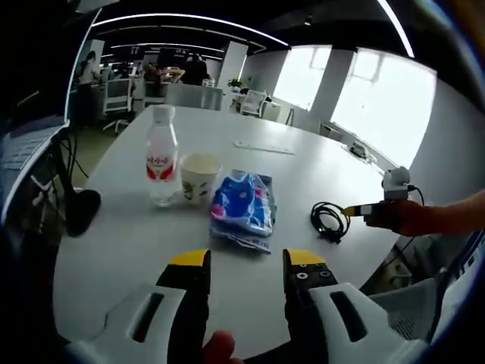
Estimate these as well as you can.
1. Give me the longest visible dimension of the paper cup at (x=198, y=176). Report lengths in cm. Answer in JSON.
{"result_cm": 9.4}
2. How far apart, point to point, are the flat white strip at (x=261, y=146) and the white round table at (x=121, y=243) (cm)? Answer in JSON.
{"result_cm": 58.8}
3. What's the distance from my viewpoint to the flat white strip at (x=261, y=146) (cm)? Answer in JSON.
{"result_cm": 65.2}
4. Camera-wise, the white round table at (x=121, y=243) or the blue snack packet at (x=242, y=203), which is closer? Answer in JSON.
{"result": "white round table"}
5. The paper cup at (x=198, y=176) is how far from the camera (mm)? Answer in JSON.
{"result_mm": 247}
